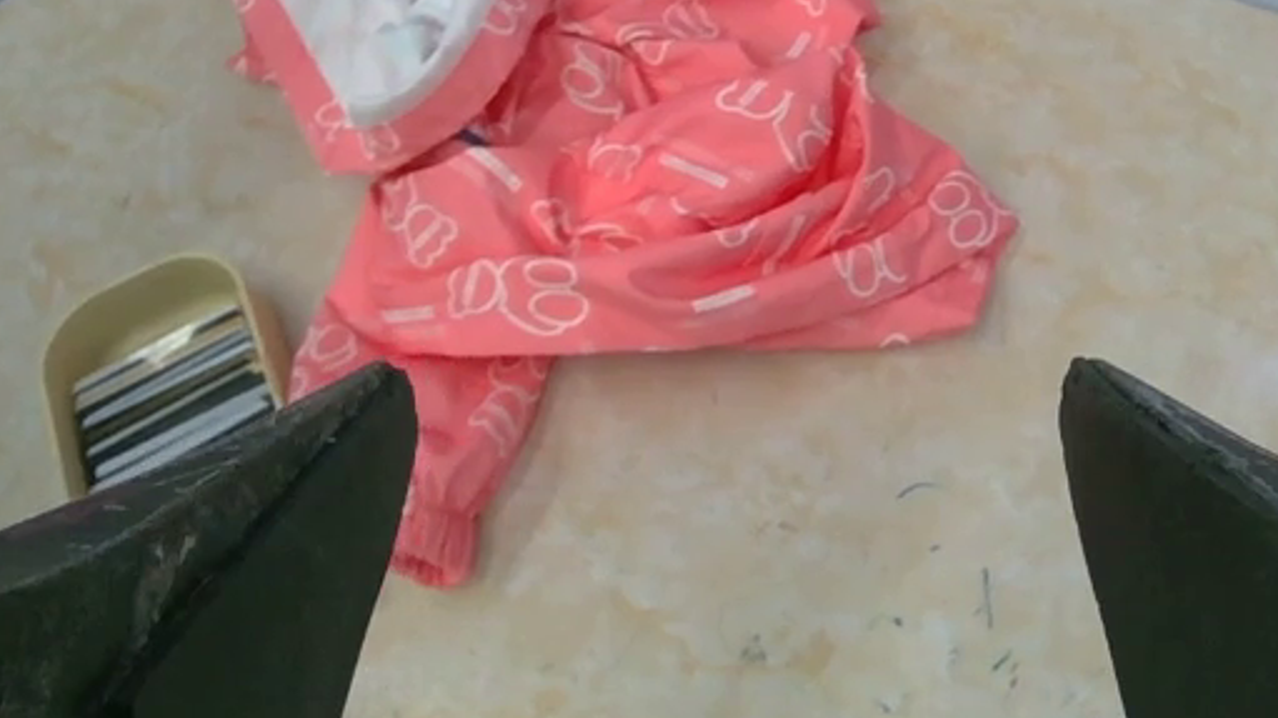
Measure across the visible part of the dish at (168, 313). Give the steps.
Physical span ~ 10.8 cm
Edge pixels: (50, 416), (269, 311)
Span in pixels = sqrt((269 - 50)**2 + (416 - 311)**2) = 243 px
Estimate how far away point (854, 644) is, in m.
0.450
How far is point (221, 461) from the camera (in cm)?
10.1
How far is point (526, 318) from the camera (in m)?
0.474
